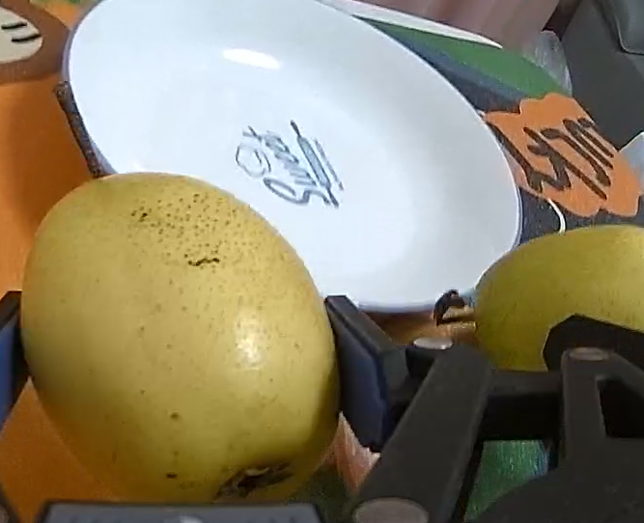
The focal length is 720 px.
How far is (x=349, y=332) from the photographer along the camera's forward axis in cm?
13.3

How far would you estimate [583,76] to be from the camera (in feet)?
6.275

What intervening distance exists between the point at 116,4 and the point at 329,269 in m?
0.145

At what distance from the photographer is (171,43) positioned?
0.312 m

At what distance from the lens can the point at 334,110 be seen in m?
0.354

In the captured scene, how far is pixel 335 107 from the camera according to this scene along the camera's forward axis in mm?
355

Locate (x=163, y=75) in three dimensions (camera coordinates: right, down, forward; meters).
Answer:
(-0.070, -0.082, 0.305)

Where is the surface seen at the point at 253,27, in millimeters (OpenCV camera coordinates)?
(-33, -117, 345)

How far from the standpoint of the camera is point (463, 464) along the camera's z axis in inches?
3.10

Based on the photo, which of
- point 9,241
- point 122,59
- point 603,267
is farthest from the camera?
point 122,59

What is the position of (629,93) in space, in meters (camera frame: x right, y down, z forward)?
(0.839, -0.409, 1.768)

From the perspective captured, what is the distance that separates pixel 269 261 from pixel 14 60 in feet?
0.756

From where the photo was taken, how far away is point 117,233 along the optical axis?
0.403ft

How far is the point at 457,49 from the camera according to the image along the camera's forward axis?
1.627 feet

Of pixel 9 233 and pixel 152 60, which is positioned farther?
pixel 152 60

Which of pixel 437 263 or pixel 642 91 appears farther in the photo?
pixel 642 91

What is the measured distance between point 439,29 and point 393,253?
0.895 feet

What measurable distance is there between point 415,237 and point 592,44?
1834 millimetres

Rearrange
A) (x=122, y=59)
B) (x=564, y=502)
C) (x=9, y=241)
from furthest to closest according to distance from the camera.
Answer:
(x=122, y=59)
(x=9, y=241)
(x=564, y=502)

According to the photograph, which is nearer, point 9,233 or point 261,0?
point 9,233

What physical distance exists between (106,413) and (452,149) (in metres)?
0.261

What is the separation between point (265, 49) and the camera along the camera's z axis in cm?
34.8

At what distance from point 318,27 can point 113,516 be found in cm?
32.8
